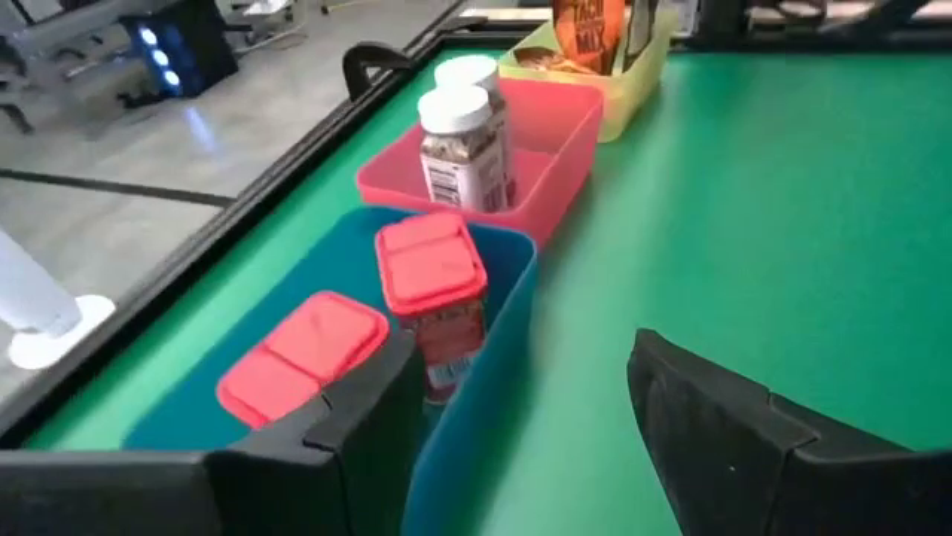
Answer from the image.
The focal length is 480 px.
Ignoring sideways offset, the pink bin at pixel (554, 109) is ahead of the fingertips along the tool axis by 38.8 cm.
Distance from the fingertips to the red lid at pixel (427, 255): 14.6 cm.
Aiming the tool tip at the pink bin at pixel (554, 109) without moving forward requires 5.8 cm right and 4.6 cm up.
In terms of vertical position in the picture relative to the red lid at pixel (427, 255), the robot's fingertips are further down.
